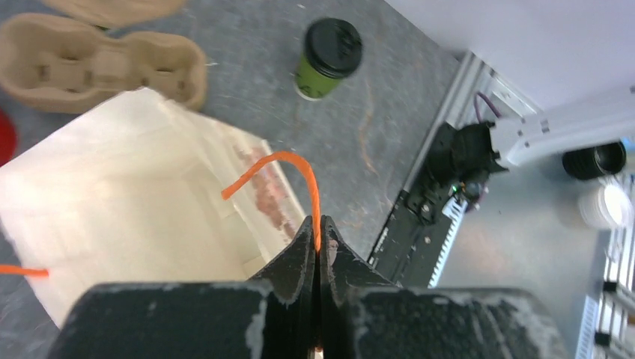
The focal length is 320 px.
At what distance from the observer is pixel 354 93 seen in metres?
0.583

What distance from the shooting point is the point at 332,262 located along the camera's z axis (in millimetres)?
89

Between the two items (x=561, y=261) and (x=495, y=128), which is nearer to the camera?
(x=495, y=128)

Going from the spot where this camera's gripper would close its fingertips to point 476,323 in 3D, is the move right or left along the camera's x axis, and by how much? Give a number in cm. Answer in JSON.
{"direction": "right", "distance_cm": 1.7}

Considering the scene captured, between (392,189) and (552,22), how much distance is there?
1.399 ft

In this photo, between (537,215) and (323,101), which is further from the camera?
(537,215)

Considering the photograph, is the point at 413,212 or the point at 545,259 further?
the point at 545,259

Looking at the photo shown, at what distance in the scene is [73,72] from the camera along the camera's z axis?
15.81 inches

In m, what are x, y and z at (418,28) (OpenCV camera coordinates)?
(0.211, -0.334, 0.707)

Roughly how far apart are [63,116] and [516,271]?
0.778 m

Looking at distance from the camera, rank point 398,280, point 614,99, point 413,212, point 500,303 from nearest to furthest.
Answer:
point 500,303 → point 614,99 → point 398,280 → point 413,212

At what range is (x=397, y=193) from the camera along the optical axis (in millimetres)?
565

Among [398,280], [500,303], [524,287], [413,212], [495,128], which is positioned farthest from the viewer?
[524,287]

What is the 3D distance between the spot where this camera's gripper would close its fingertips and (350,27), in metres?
0.391

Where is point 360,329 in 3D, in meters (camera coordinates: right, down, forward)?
(0.004, 0.015, 0.031)

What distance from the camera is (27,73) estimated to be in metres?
0.367

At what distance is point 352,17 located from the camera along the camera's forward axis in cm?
62.3

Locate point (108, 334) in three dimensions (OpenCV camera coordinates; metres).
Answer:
(-0.020, 0.014, 0.030)

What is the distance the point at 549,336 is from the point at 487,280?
64.2 cm

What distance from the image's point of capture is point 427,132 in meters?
0.621

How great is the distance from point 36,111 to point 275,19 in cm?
37.6

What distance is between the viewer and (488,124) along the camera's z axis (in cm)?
47.3

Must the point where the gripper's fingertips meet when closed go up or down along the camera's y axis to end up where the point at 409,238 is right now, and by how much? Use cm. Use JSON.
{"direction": "down", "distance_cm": 8.1}

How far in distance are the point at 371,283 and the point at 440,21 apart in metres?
0.738

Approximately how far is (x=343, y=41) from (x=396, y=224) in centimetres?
30.2

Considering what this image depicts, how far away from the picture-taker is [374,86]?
602 millimetres

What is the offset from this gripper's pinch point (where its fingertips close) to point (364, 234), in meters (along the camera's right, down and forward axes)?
(0.069, 0.069, 0.376)
